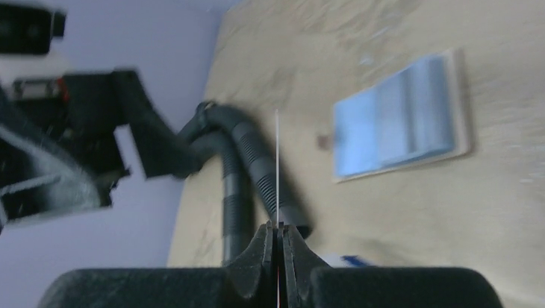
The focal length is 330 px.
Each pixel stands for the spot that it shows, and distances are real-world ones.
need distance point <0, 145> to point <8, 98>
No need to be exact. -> 3 cm
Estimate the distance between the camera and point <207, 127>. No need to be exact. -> About 65 cm from the camera.
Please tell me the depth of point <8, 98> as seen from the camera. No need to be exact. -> Its depth is about 21 cm.
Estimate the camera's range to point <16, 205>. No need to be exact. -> Its depth is about 21 cm.
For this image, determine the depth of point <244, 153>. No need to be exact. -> Looks like 51 cm.
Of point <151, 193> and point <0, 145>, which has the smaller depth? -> Closer: point <0, 145>
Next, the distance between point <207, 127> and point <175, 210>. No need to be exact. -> 30 cm
